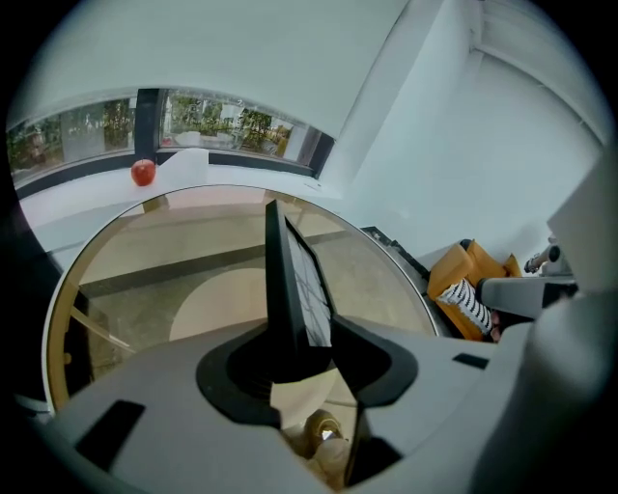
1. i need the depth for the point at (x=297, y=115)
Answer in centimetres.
50.7 cm
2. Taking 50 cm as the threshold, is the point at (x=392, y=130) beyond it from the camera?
Yes
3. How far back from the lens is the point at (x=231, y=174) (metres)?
0.514 m
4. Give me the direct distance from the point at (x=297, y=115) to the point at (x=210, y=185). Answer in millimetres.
531 mm
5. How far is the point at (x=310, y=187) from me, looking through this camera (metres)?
0.739 m
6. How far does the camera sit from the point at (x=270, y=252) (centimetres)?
10.8 cm
